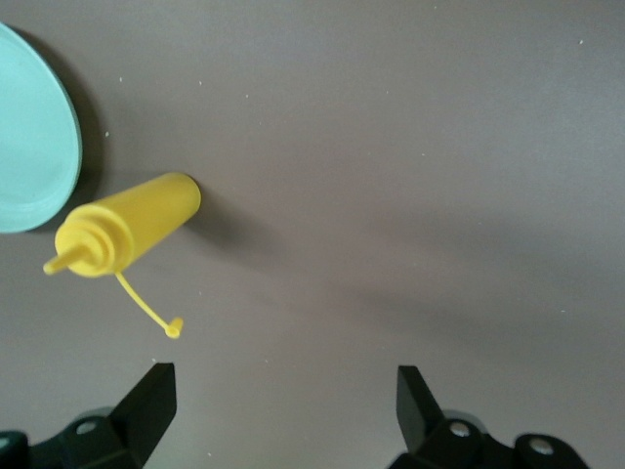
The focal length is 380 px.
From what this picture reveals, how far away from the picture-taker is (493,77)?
1.029 ft

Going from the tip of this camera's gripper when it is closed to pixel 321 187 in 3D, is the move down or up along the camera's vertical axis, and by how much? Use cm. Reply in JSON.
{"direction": "up", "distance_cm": 10.6}

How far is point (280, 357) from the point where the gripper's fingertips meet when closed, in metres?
0.27

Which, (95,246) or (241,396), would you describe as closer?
(95,246)

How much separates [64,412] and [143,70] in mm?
437

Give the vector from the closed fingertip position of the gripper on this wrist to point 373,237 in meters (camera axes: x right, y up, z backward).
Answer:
(0.067, 0.058, -0.203)

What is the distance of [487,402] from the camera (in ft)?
1.37

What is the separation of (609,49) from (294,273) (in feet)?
1.08

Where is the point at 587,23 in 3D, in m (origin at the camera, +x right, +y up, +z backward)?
(0.215, 0.167, -0.296)

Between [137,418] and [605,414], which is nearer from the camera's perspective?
[137,418]

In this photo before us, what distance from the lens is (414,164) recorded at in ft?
1.12

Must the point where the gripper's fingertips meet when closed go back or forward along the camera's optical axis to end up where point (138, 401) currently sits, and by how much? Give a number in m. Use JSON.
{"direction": "back", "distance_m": 0.044}

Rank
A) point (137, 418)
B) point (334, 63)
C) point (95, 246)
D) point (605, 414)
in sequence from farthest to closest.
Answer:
point (605, 414) > point (334, 63) > point (95, 246) > point (137, 418)

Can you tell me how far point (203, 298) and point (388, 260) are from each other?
20.0cm

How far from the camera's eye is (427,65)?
1.033ft

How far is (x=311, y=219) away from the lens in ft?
1.20

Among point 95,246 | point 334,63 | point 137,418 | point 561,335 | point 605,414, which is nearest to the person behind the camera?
point 137,418

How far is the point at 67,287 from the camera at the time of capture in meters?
0.42

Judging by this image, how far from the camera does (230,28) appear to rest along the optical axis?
0.32 metres

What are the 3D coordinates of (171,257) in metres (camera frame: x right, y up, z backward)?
(-0.150, -0.022, -0.394)

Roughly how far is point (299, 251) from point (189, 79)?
18.7cm

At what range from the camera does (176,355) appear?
436 millimetres

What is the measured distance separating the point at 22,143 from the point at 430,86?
1.261 feet

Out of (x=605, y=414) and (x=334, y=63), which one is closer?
(x=334, y=63)

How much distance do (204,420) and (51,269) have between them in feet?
1.07

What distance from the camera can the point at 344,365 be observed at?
1.374 ft

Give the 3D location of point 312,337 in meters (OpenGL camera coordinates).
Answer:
(-0.002, -0.110, -0.410)
